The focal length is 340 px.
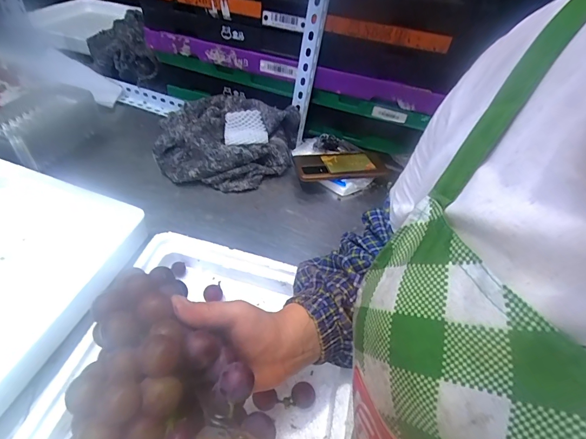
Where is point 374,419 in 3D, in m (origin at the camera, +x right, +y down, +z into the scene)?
(0.051, 0.127, 0.224)

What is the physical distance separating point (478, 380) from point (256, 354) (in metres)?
0.165

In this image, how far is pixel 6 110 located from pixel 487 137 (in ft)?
2.448

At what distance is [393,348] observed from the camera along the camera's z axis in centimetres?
20.4

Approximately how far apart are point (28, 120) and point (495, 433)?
77.6 centimetres

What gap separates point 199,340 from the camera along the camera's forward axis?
23.4 centimetres

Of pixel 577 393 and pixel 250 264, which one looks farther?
pixel 250 264

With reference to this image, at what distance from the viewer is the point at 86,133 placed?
666 mm

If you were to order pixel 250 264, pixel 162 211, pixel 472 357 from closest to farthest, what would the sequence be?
pixel 472 357 → pixel 250 264 → pixel 162 211

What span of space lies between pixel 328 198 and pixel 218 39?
1.162ft

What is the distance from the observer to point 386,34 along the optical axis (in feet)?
1.773

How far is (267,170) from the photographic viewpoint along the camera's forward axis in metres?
0.629

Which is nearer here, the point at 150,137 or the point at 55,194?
the point at 55,194

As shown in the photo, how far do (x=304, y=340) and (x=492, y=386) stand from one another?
16.5 cm

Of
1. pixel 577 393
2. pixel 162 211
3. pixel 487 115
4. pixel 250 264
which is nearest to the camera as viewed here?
pixel 577 393

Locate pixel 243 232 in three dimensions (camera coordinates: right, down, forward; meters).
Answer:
(-0.082, 0.020, 0.548)

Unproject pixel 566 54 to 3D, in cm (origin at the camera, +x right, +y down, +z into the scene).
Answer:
(13.7, -8.4, 18.9)

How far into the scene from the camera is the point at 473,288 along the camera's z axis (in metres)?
0.178

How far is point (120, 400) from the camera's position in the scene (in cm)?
19.3

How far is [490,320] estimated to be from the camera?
16.6 cm

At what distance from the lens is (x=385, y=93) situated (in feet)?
1.952

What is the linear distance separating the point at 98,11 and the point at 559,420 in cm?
145.5
